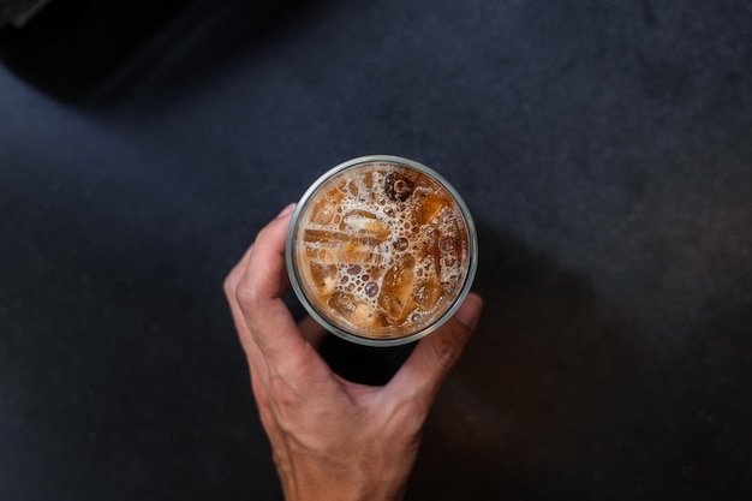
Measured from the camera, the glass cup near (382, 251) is 0.401 m away.
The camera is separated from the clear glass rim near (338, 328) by 0.400 m.
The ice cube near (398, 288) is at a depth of 0.401 m.
